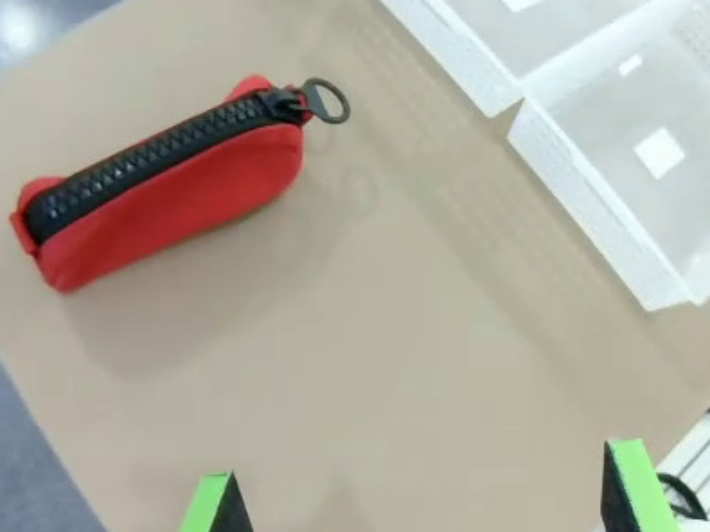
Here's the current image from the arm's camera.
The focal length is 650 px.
How much distance separates the camera from the spot at pixel 202,347? No need to be exact. Answer in a sentence.

The spot at pixel 202,347 appears at a camera distance of 46 centimetres.

Between the spot at pixel 279,498 and the spot at pixel 457,142, which is further from where the shot was taken? Answer in a sentence.

Between the spot at pixel 457,142 and the spot at pixel 279,498, the more distant from the lens is the spot at pixel 457,142.

Which one's further back, the spot at pixel 408,221 or the spot at pixel 658,505? Answer in a sentence.

Between the spot at pixel 658,505 and the spot at pixel 408,221, the one that lies farther from the camera is the spot at pixel 408,221.

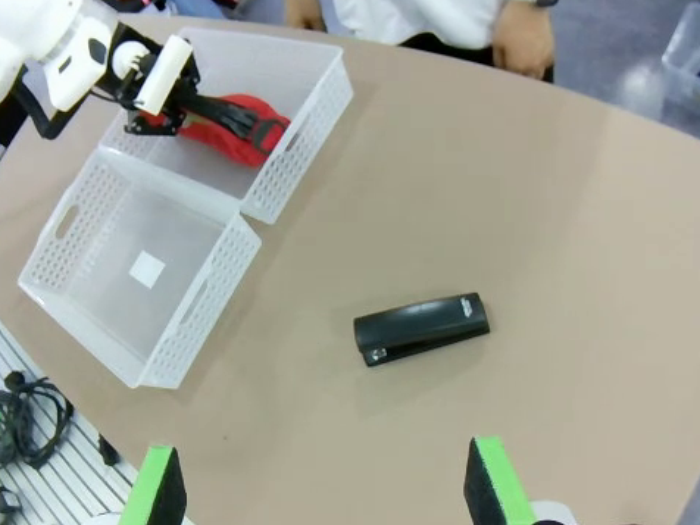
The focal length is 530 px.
How much distance separates the camera from the spot at pixel 561,344? No need to be exact. Answer in a sentence.

The spot at pixel 561,344 appears at a camera distance of 44 centimetres.

Between the spot at pixel 662,86 and the spot at pixel 362,269, which is further from where the shot was taken? Answer in a sentence.

Between the spot at pixel 362,269 and the spot at pixel 662,86, the more distant from the lens is the spot at pixel 662,86.

Which one's further back, the spot at pixel 300,241 or the spot at pixel 202,41? Answer in a sentence.

Between the spot at pixel 202,41 and the spot at pixel 300,241, the one that lies farther from the camera is the spot at pixel 202,41.

